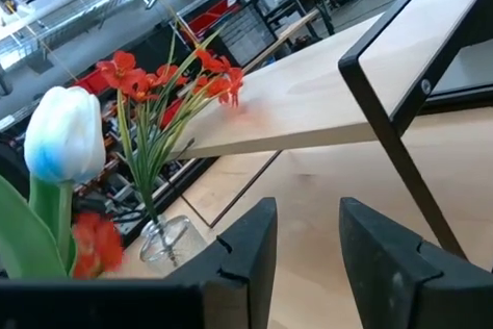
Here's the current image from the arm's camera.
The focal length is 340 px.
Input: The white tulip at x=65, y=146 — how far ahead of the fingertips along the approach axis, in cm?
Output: 4.5 centimeters
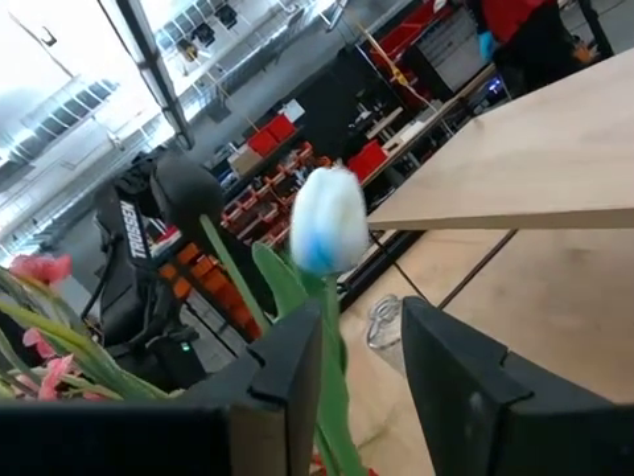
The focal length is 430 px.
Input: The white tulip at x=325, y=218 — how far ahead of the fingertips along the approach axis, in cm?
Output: 6.6 centimeters
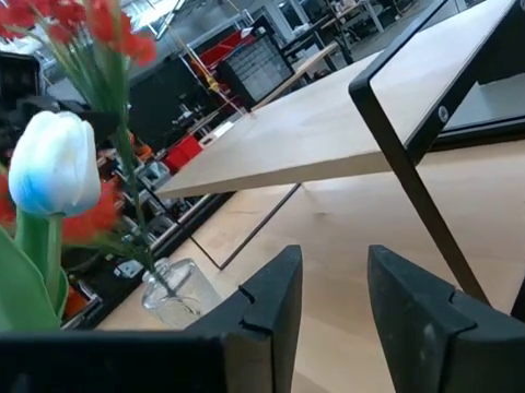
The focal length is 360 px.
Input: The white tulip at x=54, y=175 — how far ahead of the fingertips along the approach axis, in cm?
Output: 4.2 centimeters
